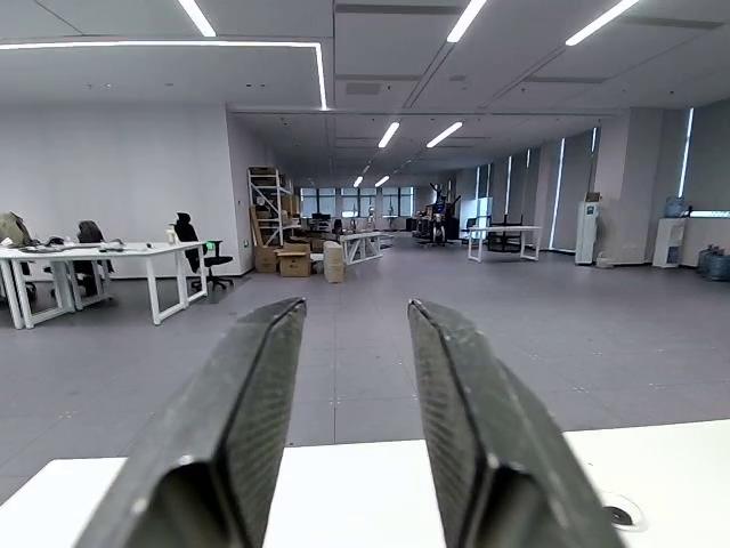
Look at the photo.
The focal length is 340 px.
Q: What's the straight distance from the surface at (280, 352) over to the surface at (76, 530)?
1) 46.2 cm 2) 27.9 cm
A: 1)
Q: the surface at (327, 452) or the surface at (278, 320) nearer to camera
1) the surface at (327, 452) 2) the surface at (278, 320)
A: 2)
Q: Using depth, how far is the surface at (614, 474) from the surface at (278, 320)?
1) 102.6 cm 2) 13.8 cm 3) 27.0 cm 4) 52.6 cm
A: 4)
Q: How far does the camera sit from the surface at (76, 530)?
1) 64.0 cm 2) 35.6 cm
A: 2)
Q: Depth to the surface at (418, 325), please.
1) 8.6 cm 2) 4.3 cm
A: 1)
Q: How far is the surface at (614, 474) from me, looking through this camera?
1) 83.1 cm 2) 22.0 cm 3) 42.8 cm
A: 3)
